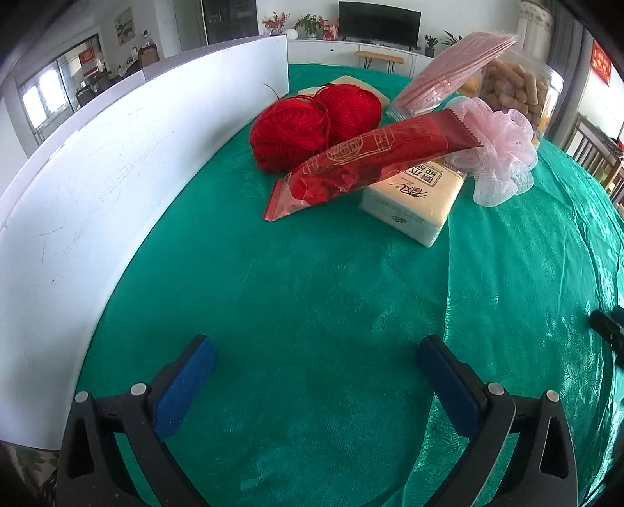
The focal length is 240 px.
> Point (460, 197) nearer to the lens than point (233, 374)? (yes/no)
No
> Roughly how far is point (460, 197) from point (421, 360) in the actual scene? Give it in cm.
13.5
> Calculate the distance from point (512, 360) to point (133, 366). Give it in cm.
21.4
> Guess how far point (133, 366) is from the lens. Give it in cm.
9.7
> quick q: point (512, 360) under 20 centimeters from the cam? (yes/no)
Yes
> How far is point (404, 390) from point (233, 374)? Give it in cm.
7.9
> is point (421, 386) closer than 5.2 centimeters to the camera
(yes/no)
No
